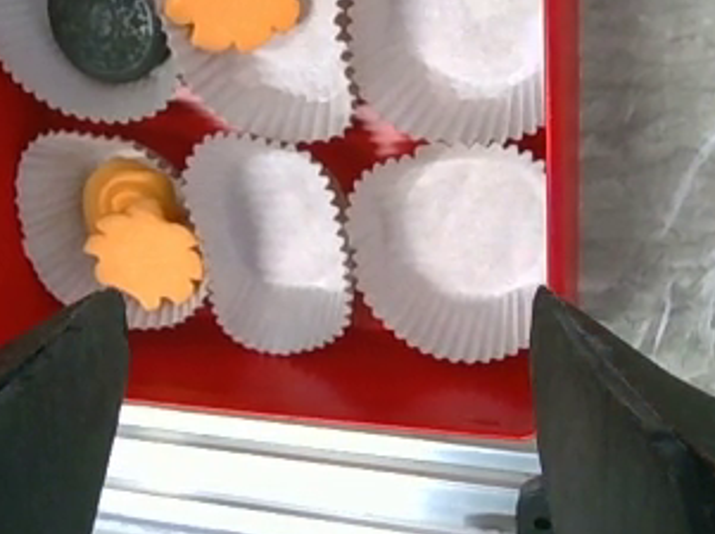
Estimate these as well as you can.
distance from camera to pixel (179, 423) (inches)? 15.9 inches
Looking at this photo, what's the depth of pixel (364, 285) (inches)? 12.5 inches
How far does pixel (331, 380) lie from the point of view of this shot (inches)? 12.6 inches
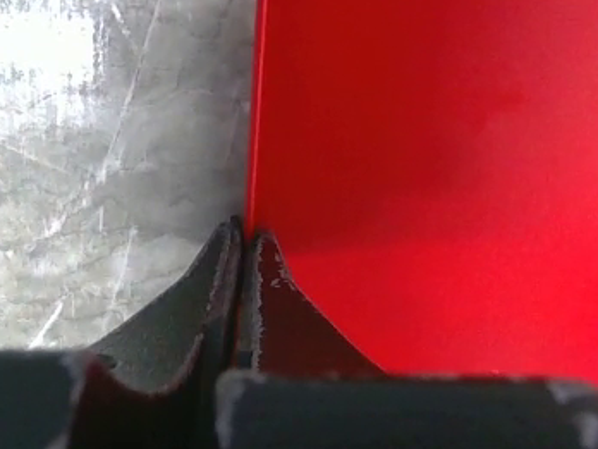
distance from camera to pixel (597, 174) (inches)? 5.9 inches
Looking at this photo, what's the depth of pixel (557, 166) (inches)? 5.8 inches
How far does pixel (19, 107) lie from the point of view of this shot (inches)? 5.0 inches
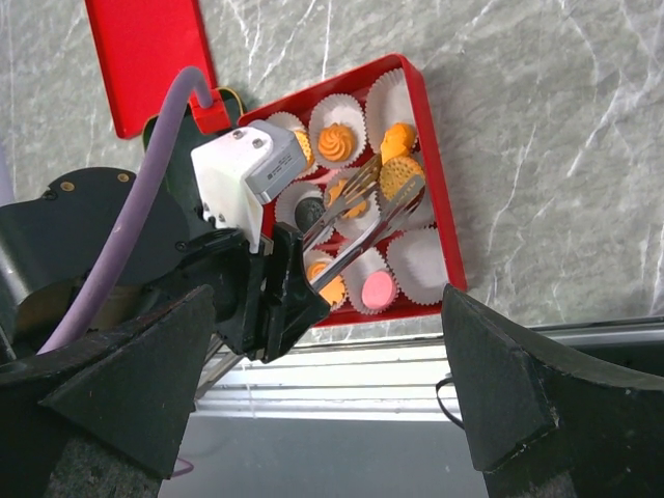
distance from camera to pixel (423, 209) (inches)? 16.2 inches
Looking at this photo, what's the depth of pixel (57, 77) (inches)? 26.6 inches
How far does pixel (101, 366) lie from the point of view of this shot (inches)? 3.2 inches
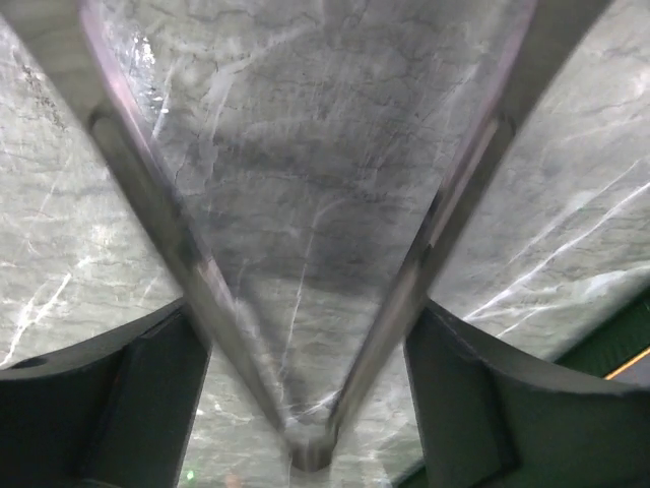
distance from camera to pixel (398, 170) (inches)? 4.7 inches
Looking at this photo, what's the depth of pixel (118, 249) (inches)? 5.4 inches
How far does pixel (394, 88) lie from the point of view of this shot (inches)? 4.1 inches
